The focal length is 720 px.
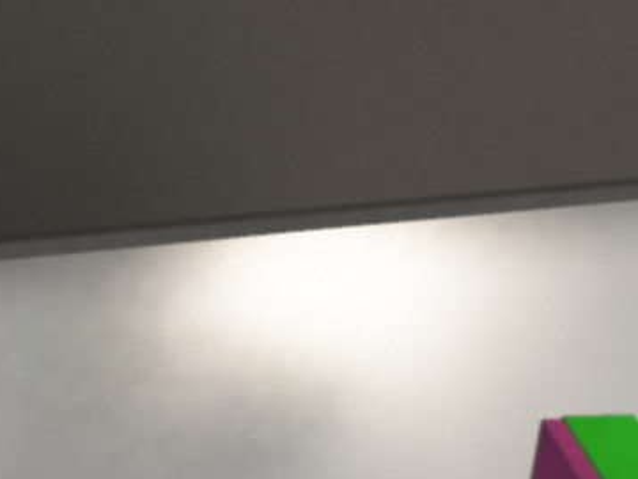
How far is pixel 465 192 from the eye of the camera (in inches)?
3.28

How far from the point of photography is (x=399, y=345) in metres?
0.178

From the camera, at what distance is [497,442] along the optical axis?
182mm

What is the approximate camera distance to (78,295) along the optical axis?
16.3 centimetres

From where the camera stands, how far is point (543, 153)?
0.085 m

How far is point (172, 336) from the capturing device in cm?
16.7
